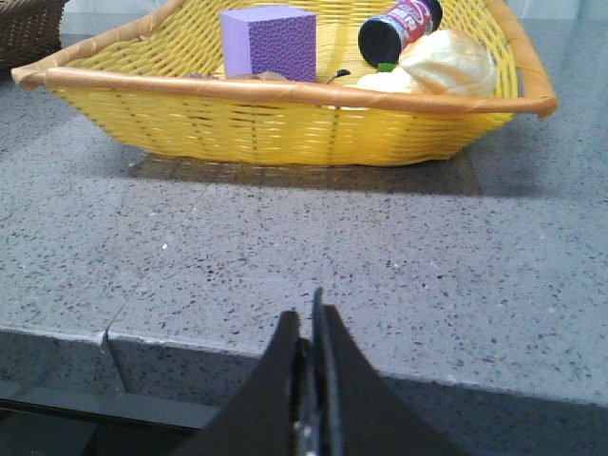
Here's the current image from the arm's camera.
Input: Depth estimate for the yellow basket near <286, 118>, please. In cm, please. Leave out the unit.
Output: 25.6
Input: how far apart point <23, 153> and the yellow basket near <286, 118>
In cm, please. Leave out the unit.
Output: 20.2
Input: Please compute the straight-line distance between point <503, 57> and point <440, 323>. In cm, please. Leave out the unit.
Output: 19.5
Input: Need depth of point <263, 433> from the camera. In cm, please. Leave out the unit.
Output: 6.6
